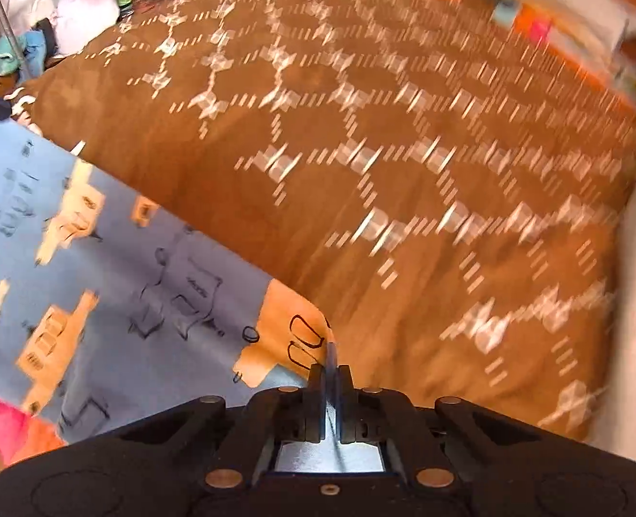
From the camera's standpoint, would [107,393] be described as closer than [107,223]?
Yes

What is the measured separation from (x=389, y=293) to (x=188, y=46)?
1.217 ft

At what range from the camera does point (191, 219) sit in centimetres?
25.1

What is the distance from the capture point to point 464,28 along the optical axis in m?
0.470

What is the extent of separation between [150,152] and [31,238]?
0.126 metres

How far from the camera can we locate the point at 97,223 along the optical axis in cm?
23.5

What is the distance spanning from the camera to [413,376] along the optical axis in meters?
0.209

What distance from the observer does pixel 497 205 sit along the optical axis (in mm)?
281

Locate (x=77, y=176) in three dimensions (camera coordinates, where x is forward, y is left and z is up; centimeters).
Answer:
(25.2, 20.5, 7.4)

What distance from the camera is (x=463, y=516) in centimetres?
4.2

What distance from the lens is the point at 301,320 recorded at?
8.71 inches

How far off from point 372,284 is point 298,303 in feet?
0.169

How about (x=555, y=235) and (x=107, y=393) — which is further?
(x=555, y=235)

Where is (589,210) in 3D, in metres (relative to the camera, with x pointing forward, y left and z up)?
(0.293, -0.278, 0.056)

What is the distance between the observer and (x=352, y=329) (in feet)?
0.725

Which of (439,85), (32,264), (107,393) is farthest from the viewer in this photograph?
(439,85)

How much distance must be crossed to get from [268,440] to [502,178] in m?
0.316

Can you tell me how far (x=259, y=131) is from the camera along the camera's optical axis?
0.298 meters

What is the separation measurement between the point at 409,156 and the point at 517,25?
0.557 meters

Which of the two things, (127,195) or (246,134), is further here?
(246,134)

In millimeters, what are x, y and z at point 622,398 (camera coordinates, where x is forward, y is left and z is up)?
(176, -222, -97)

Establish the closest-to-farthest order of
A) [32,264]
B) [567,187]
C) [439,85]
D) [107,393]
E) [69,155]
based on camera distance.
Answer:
[107,393] → [32,264] → [69,155] → [567,187] → [439,85]

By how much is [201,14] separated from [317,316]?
453 mm
